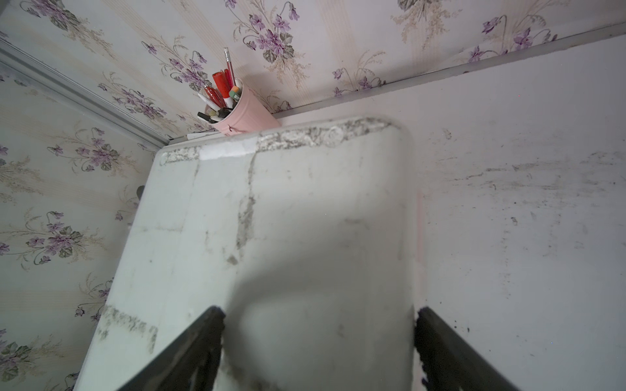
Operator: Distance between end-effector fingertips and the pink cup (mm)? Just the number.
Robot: 358
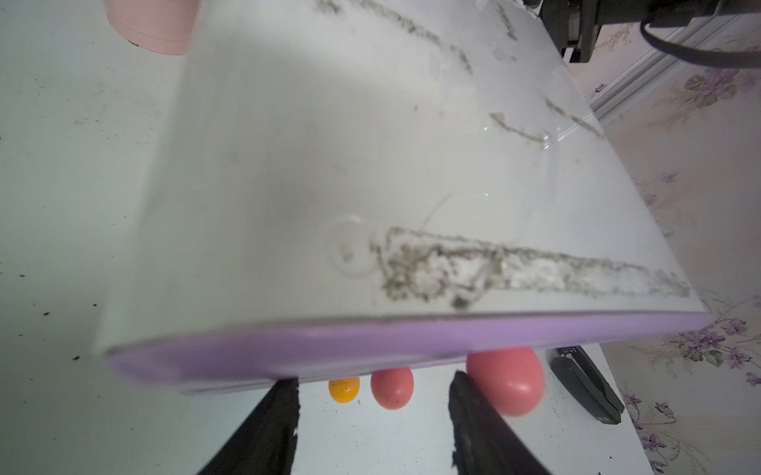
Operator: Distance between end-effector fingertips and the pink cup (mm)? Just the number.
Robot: 407
